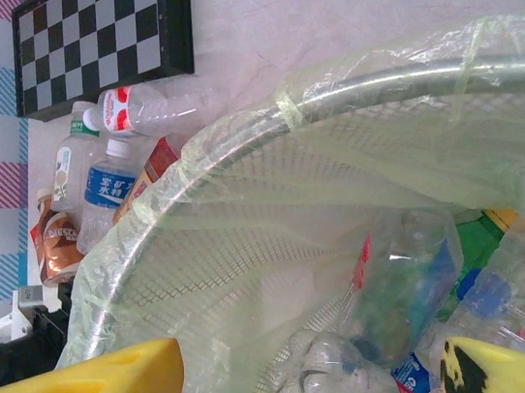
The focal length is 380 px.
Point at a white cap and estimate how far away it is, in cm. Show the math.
Position in the image: (118, 149)
Edges: (108, 146), (131, 151)
Span in pixels = √((131 − 108)² + (151 − 146)²) = 24 px
True span ≈ 3.0 cm
Depth = focal length × true span / span in pixels = 380 × 3.0 / 24 = 47.5 cm
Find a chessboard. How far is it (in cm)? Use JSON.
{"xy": [90, 38], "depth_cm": 53.0}
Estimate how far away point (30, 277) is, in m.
0.70
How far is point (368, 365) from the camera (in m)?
0.24
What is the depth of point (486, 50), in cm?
7.4
